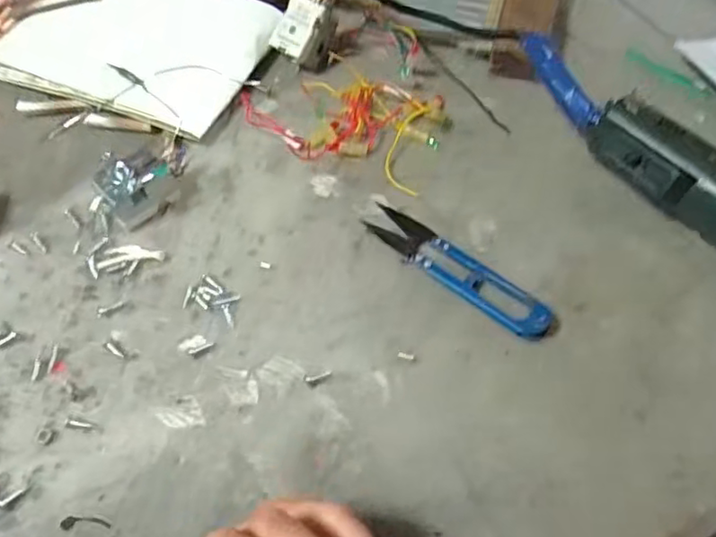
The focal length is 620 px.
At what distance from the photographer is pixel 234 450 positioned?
11.23 inches

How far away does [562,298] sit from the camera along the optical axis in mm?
326

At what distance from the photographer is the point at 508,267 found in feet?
1.111

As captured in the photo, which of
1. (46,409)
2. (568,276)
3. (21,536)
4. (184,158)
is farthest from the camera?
(184,158)

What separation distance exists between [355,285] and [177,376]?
0.102m

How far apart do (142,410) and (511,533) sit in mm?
178

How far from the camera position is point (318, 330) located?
32.0 centimetres

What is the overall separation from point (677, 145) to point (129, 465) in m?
0.321

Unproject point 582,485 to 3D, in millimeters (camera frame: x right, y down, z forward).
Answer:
(100, 97, 276)

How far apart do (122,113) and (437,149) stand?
19.9 centimetres

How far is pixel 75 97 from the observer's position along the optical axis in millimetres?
400

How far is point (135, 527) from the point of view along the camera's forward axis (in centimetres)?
26.8

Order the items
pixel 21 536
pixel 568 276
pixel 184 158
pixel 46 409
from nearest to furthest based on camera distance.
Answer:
1. pixel 21 536
2. pixel 46 409
3. pixel 568 276
4. pixel 184 158

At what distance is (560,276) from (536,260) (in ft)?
0.049

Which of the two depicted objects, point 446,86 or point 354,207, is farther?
point 446,86

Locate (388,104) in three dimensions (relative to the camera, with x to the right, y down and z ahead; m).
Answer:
(0.020, -0.106, 0.398)

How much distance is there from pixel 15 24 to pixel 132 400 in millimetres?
314

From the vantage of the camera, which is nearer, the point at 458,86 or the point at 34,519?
the point at 34,519

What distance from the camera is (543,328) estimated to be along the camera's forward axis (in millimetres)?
309

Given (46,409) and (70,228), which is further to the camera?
(70,228)

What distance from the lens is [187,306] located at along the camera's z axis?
0.326m

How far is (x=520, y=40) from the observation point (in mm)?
397

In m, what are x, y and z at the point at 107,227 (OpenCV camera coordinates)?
(-0.144, -0.024, 0.355)
